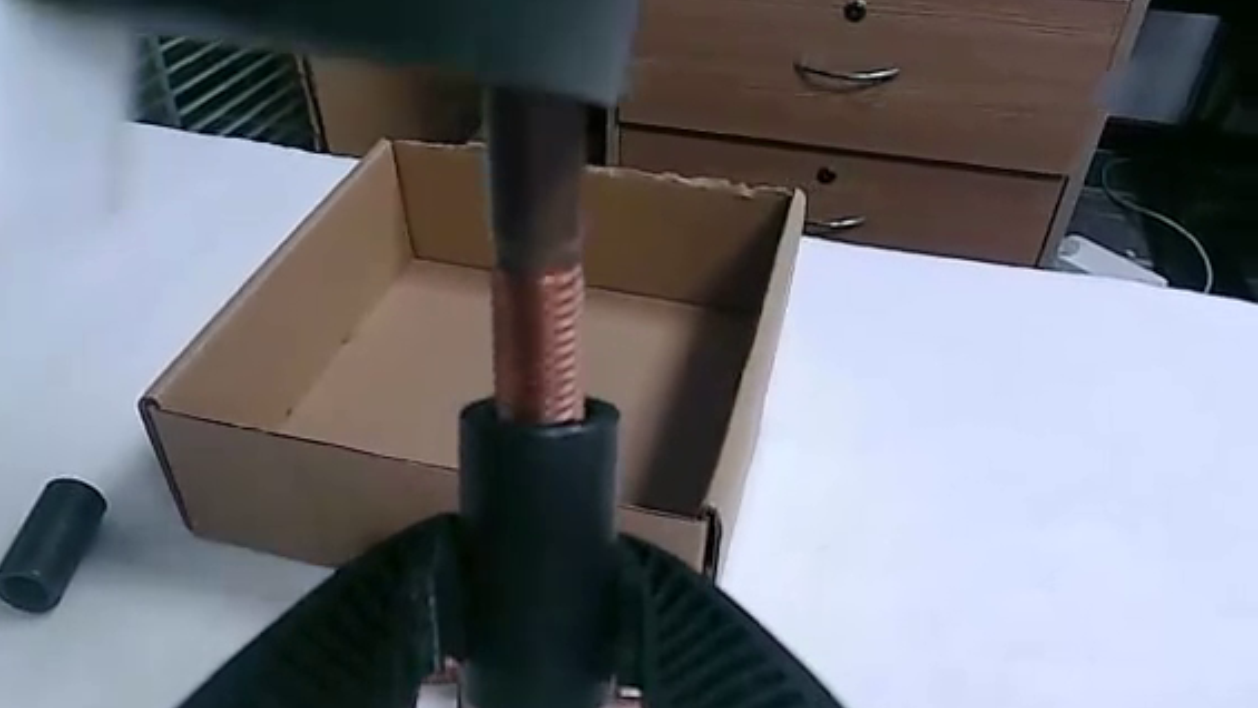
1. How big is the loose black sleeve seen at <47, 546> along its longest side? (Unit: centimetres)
Approximately 3.8 centimetres.
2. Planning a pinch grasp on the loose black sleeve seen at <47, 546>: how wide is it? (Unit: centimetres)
Approximately 1.8 centimetres.
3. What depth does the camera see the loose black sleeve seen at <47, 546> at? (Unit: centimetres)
Approximately 27.4 centimetres.
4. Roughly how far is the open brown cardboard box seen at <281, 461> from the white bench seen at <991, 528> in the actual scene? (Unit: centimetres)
Approximately 20.6 centimetres.
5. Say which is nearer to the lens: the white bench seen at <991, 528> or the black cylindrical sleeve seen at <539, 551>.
The black cylindrical sleeve.
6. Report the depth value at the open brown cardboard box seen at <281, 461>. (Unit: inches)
Approximately 10.3 inches.
